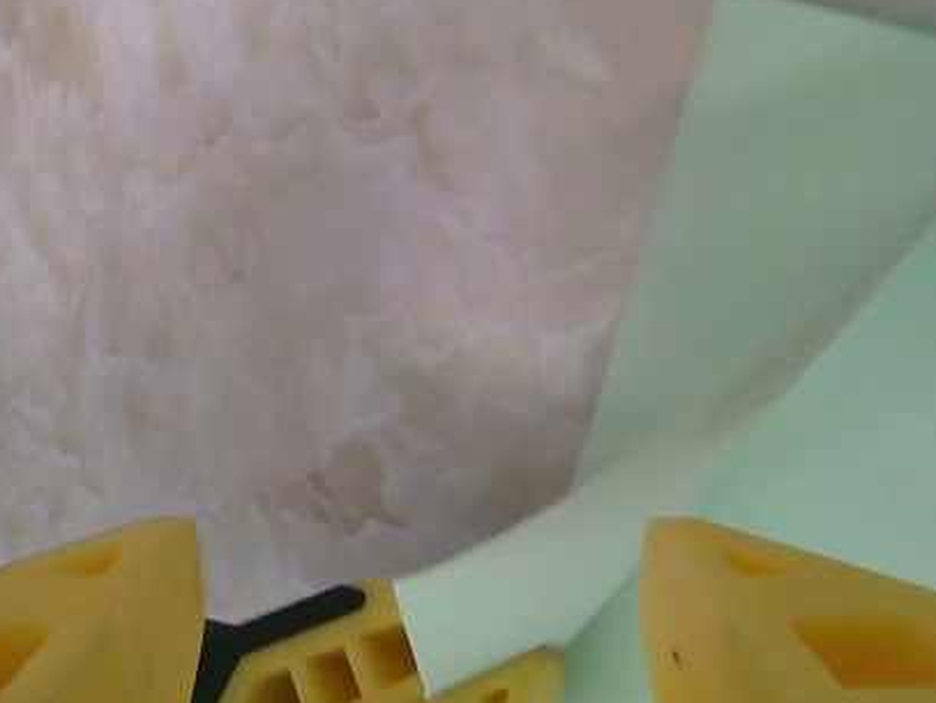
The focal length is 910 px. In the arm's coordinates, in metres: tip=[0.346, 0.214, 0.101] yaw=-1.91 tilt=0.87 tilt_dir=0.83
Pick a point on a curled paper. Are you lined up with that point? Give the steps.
Curled paper: pixel (741, 233)
Spot straight below the gripper: (810, 373)
Offset right in the image ≈ -0.013 m
Offset up in the image ≈ 0.023 m
Image right, in the arm's axes = (cos(yaw), sin(yaw)) = (cos(-1.91), sin(-1.91)) = (-0.333, -0.943)
Image up, in the arm's axes = (-sin(yaw), cos(yaw)) = (0.943, -0.333)
Move = offset right × image right + offset up × image up = -0.013 × (-0.333, -0.943) + 0.023 × (0.943, -0.333) = (0.026, 0.005) m
Goal = tip + move = (0.346, 0.214) + (0.026, 0.005) = (0.372, 0.219) m
Distance to move = √(0.026² + 0.005²) = 0.026 m
Lined up (within 0.02 m)? 0.026 ≥ 0.02, so no
